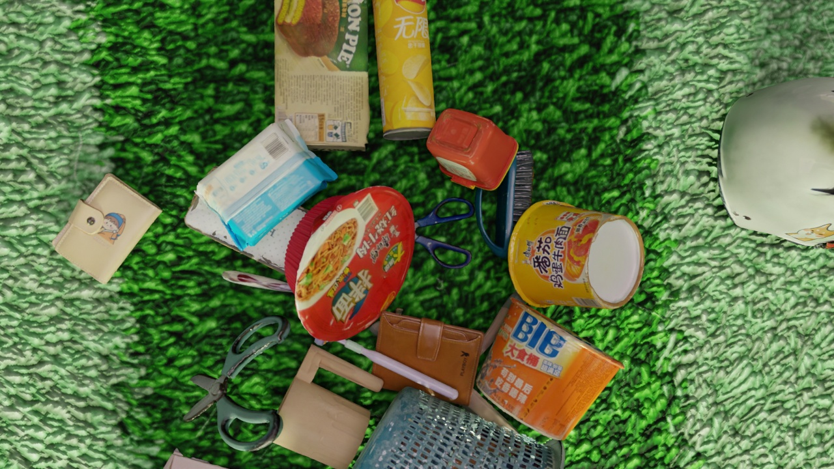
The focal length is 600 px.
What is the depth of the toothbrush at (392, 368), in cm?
73.3
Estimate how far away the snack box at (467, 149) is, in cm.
72.9
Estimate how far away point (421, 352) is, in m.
0.73
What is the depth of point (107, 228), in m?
0.73
